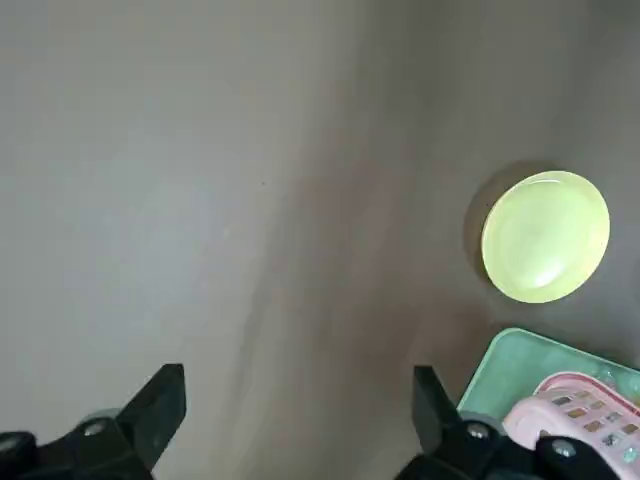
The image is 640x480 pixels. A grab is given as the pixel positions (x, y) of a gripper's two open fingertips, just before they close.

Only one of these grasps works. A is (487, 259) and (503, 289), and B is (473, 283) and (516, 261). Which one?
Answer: B

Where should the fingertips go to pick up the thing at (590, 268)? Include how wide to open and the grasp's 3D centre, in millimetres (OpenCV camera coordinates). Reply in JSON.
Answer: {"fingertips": [[572, 234], [610, 222]], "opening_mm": 58, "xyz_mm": [384, -24, 546]}

